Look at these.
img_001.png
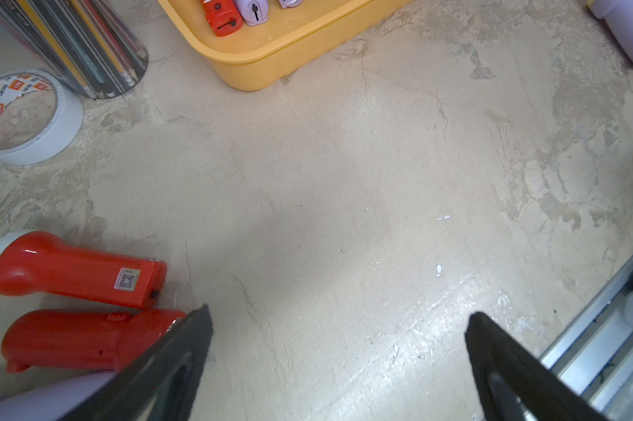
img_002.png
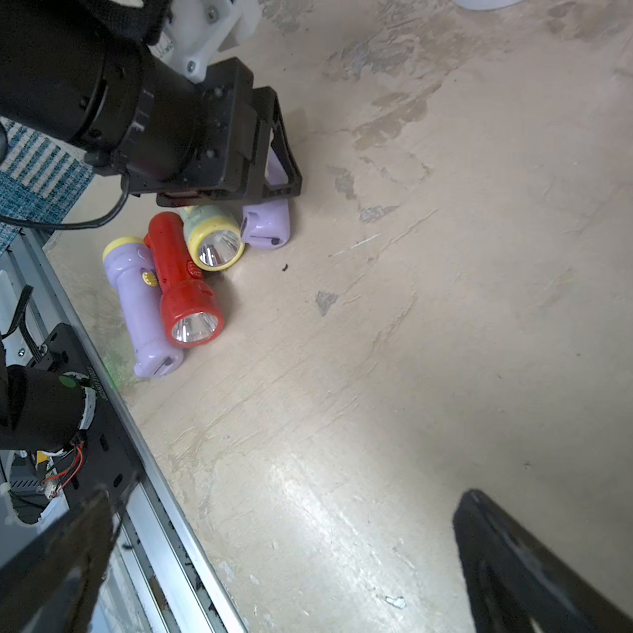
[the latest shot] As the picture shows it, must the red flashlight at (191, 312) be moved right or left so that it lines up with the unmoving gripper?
right
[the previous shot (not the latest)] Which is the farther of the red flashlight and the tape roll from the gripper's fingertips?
tape roll
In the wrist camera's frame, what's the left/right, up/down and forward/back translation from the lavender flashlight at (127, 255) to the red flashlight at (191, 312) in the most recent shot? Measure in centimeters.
right: 7.0, down: 4.8 and back: 5.0
